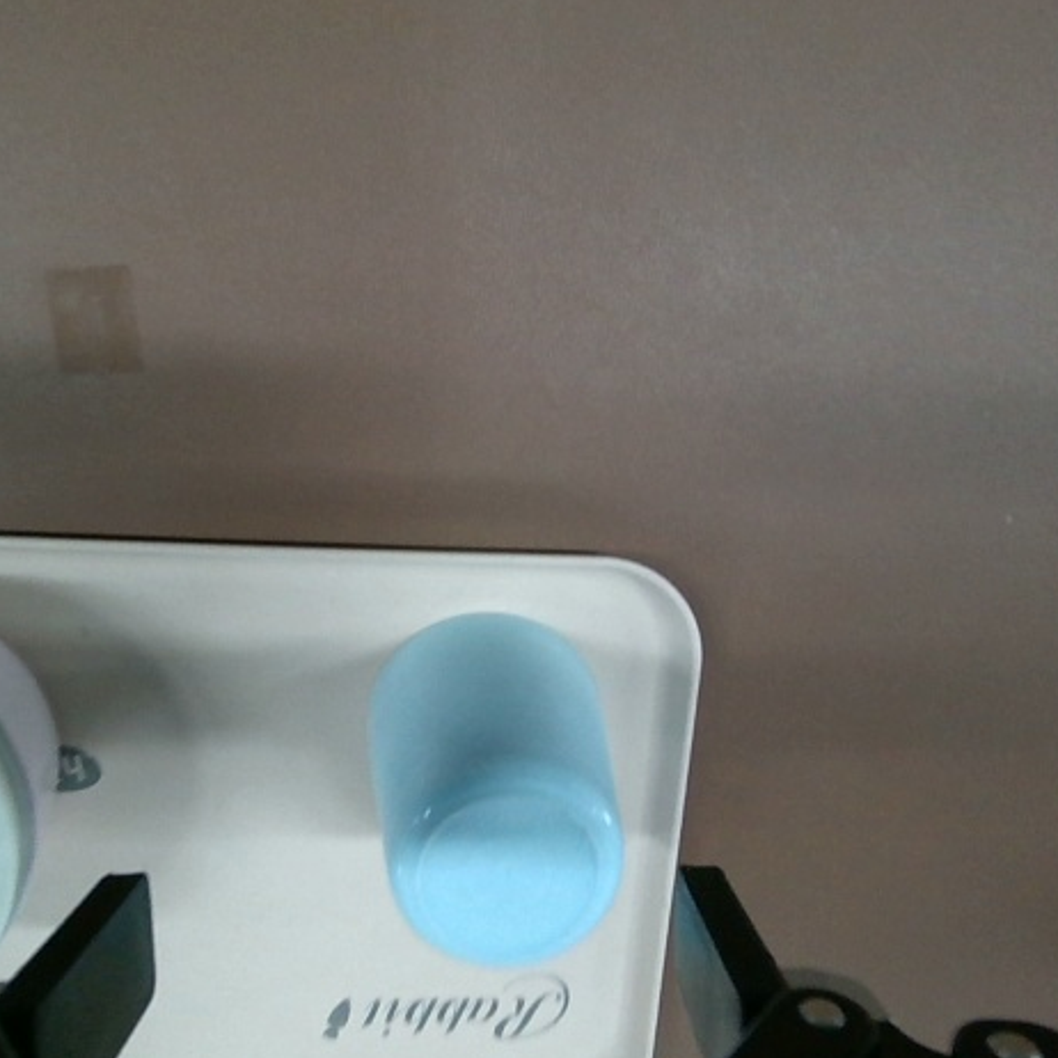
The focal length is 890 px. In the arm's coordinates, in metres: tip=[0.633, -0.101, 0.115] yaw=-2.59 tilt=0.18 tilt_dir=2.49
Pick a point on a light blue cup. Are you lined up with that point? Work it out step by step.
Light blue cup: pixel (491, 752)
Going straight down, the gripper lands at: (417, 770)
Error right in the picture ≈ 0.017 m
Error up in the picture ≈ 0.005 m
Picture right, in the arm's axes = (cos(yaw), sin(yaw)) = (cos(-2.59), sin(-2.59)) = (-0.852, -0.524)
Picture up, in the arm's axes = (-sin(yaw), cos(yaw)) = (0.524, -0.852)
Move = error right × picture right + error up × picture up = 0.017 × (-0.852, -0.524) + 0.005 × (0.524, -0.852) = (-0.012, -0.013) m
New position = tip + move = (0.633, -0.101) + (-0.012, -0.013) = (0.621, -0.114) m
Length of the move = √((-0.012)² + (-0.013)²) = 0.018 m
Lined up (within 0.02 m)? 0.018 < 0.02, so yes
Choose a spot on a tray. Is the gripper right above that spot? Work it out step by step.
Tray: pixel (204, 672)
Going straight down, the gripper lands at: (417, 770)
Error right in the picture ≈ -0.065 m
Error up in the picture ≈ -0.003 m
Picture right, in the arm's axes = (cos(yaw), sin(yaw)) = (cos(-2.59), sin(-2.59)) = (-0.852, -0.524)
Picture up, in the arm's axes = (-sin(yaw), cos(yaw)) = (0.524, -0.852)
Move = error right × picture right + error up × picture up = -0.065 × (-0.852, -0.524) + (-0.003) × (0.524, -0.852) = (0.054, 0.037) m
New position = tip + move = (0.633, -0.101) + (0.054, 0.037) = (0.687, -0.064) m
Length of the move = √(0.054² + 0.037²) = 0.065 m
Lined up (within 0.02 m)? 0.065 ≥ 0.02, so no
